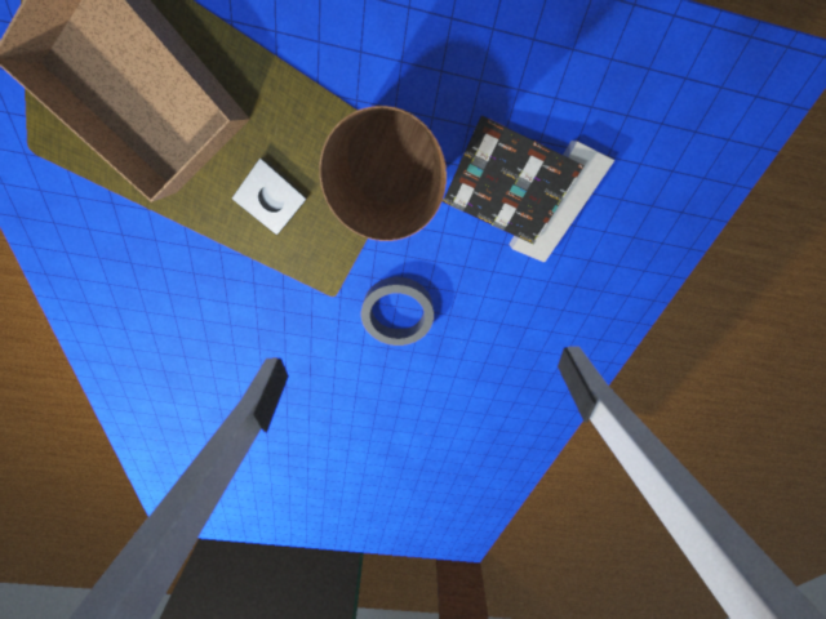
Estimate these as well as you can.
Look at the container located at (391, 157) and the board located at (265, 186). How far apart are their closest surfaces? around 5.7 cm
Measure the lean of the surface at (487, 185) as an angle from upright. around 81°
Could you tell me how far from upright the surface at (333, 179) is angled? around 1°
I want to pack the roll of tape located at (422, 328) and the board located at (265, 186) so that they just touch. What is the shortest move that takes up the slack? around 13.2 cm
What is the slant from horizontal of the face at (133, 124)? around 0°
